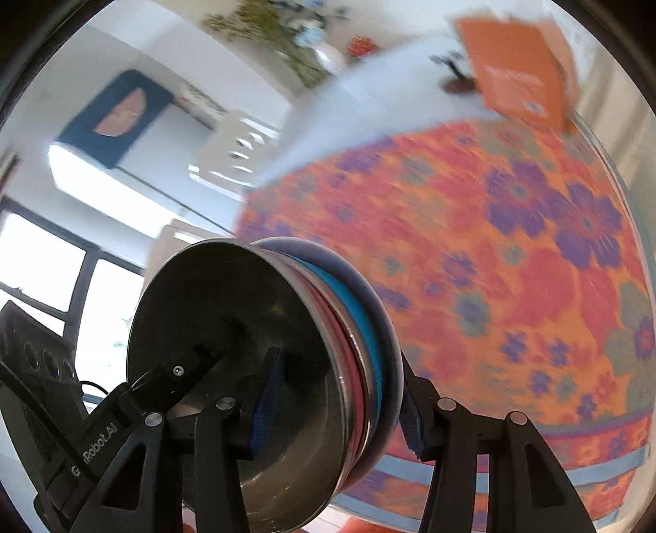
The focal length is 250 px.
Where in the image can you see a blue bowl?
[361, 324]

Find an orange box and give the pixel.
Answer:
[520, 74]

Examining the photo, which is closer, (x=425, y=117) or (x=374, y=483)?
(x=374, y=483)

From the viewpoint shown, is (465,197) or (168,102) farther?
(168,102)

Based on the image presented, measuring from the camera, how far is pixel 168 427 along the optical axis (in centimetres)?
6.2

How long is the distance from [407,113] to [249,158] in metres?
0.494

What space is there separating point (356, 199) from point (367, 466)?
328mm

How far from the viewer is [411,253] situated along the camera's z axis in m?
0.267

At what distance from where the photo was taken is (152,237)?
1182 millimetres

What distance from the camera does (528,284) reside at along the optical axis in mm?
182

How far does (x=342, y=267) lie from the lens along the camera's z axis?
0.102 m

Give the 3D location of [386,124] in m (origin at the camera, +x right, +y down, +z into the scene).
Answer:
(0.102, -0.300, 0.378)

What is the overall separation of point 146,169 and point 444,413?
1149mm

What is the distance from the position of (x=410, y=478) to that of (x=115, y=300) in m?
1.742

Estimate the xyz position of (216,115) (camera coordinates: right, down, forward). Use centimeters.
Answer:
(-42.6, -65.4, 70.8)

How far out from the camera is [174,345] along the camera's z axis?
111 millimetres

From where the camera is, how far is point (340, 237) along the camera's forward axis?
1.103 ft

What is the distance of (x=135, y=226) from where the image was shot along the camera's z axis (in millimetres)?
1050

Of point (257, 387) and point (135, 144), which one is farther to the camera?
point (135, 144)
